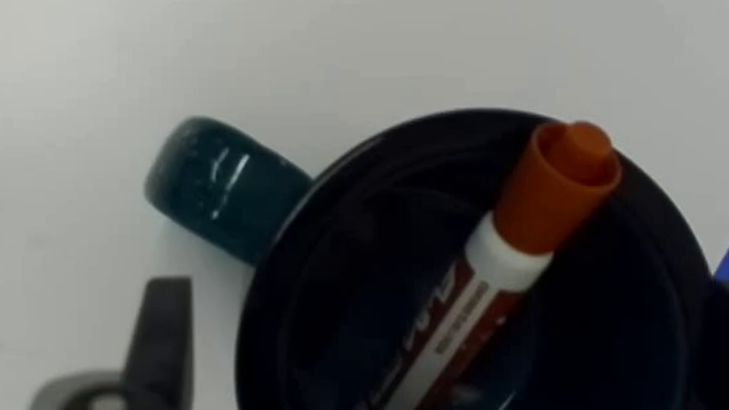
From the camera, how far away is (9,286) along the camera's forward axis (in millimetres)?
271

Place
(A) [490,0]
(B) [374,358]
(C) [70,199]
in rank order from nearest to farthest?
(B) [374,358], (C) [70,199], (A) [490,0]

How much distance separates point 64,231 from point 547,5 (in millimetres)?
162

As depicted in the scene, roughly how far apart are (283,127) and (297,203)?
88 millimetres

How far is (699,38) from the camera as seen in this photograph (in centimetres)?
31.2

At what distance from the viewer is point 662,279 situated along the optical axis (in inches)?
8.12

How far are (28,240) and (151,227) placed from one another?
3.6cm

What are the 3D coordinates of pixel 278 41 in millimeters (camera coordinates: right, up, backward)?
(-26, 49, -286)

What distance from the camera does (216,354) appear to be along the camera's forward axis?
0.924ft

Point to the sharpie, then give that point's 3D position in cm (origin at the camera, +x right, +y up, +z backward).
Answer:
[445, 341], at (1.8, -3.0, -21.8)

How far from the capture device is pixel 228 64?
0.930 ft

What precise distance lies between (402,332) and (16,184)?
0.391ft

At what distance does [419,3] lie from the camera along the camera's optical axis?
29.5 centimetres

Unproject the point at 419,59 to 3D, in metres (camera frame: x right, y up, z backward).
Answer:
(0.016, 0.044, -0.295)

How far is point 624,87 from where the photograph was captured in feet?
1.009

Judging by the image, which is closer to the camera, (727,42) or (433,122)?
(433,122)

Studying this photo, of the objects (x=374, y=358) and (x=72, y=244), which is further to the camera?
(x=72, y=244)

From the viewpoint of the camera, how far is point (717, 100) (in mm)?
314

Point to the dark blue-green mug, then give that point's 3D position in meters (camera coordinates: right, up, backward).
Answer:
[615, 360], at (0.057, -0.036, -0.229)
